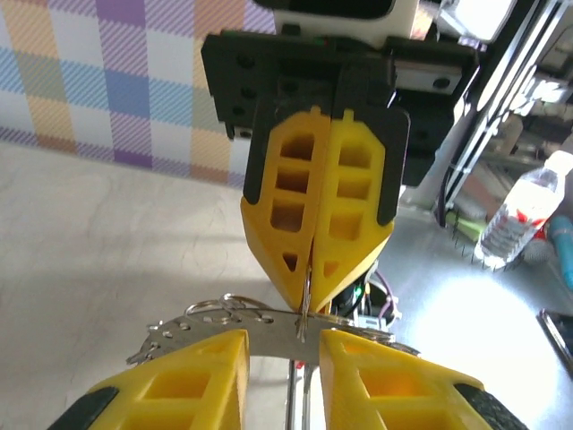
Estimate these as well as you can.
At what distance from the camera does the point at (19,361) appear? In millimeters, please. No need to be exact.
Answer: 392
Say the depth of the point at (164,30). In millimeters, please. No need to be exact.
Answer: 636
The point at (334,29) nearer to the lens than the point at (357,401)?
Answer: nope
Give the depth of the point at (549,141) relative to the camera. In millimeters, please. No need to be exact.
Answer: 1191
What distance separates the point at (289,368) from the camera? In millimeters, please. No need to be exact.
Answer: 431
how far is the point at (357,401) from the point at (289,368) in real life
In millimeters, please. No need to be exact.
Answer: 403
